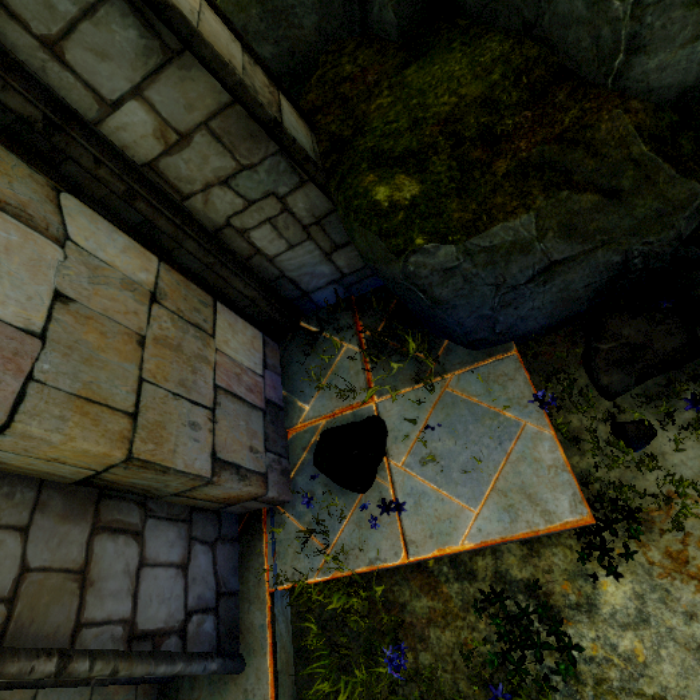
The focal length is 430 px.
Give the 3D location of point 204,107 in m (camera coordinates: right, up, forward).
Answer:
(-0.86, 1.43, 2.39)

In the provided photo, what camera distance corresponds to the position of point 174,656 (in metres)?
2.64

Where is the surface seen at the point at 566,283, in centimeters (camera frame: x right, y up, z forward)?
(139, 44, 278)

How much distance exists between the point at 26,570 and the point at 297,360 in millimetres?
2438

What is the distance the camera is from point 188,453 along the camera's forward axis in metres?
2.66

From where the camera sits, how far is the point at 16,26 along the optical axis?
1.92 meters

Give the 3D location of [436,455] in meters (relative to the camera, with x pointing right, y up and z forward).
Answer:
(0.61, -0.74, 3.12)

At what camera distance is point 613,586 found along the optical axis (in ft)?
8.41

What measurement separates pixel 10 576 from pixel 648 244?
3.76 metres

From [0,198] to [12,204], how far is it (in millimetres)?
58

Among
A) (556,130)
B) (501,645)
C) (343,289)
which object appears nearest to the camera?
(556,130)

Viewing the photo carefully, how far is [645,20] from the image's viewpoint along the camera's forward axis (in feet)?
6.27

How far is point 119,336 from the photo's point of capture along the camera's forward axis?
248cm

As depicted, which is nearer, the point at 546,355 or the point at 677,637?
the point at 677,637

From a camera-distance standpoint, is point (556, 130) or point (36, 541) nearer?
point (36, 541)

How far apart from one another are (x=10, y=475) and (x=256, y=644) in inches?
79.2

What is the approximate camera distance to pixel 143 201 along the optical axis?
270 centimetres

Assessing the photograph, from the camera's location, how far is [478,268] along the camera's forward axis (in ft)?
8.59

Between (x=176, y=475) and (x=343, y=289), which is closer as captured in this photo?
(x=176, y=475)

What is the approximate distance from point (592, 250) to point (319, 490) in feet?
8.38

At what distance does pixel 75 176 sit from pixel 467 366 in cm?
296

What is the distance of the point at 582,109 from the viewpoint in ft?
7.53

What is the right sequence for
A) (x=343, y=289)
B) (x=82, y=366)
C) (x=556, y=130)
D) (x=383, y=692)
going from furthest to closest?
1. (x=343, y=289)
2. (x=383, y=692)
3. (x=556, y=130)
4. (x=82, y=366)
